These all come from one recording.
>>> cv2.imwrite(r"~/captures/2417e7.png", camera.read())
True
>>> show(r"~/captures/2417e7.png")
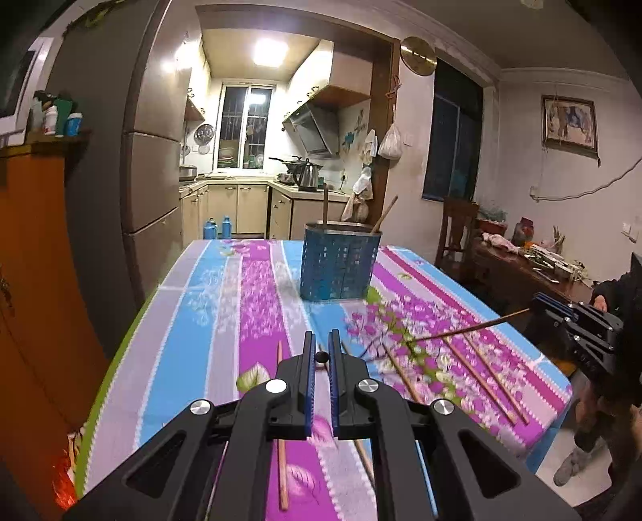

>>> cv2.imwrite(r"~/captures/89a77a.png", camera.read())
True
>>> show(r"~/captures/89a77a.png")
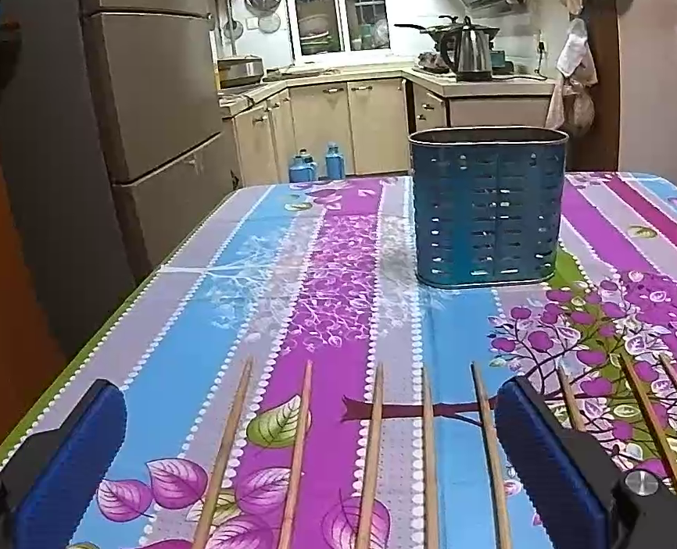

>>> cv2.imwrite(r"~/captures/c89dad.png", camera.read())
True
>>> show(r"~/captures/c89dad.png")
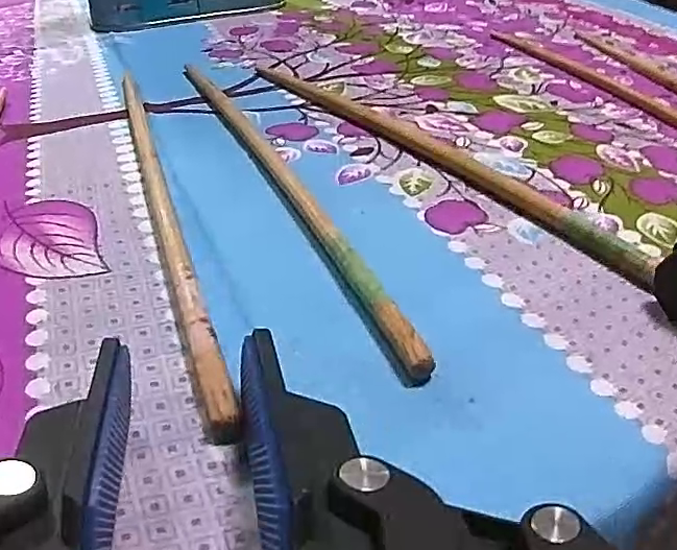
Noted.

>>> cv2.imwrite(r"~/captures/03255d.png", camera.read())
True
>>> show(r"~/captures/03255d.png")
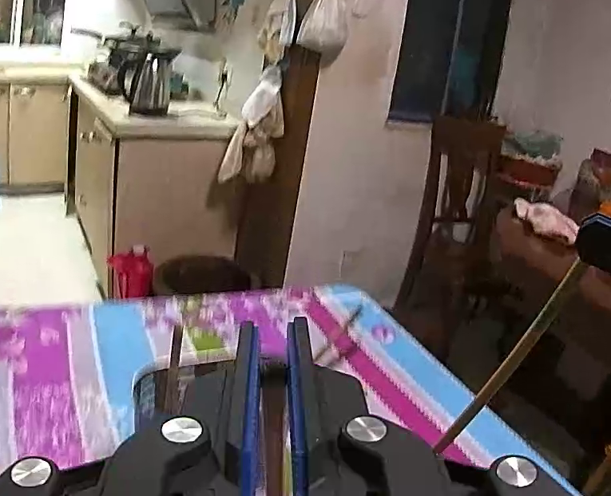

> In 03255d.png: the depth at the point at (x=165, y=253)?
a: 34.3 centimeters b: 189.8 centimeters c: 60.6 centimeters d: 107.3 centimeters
b
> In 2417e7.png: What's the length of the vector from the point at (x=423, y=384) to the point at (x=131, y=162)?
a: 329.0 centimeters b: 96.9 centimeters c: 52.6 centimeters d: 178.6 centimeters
b
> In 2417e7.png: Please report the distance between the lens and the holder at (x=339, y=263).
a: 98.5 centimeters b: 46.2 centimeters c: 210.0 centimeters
b
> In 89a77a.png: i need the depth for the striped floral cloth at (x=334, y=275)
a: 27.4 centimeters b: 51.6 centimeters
b
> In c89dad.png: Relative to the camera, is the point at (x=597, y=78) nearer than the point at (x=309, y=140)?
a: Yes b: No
b
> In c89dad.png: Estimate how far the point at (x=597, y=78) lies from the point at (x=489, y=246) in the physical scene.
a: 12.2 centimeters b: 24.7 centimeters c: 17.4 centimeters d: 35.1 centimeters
c
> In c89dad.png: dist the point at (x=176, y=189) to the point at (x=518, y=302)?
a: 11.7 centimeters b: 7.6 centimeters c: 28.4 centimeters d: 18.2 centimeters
a
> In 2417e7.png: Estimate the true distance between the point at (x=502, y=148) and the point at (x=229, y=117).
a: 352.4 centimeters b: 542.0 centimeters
a
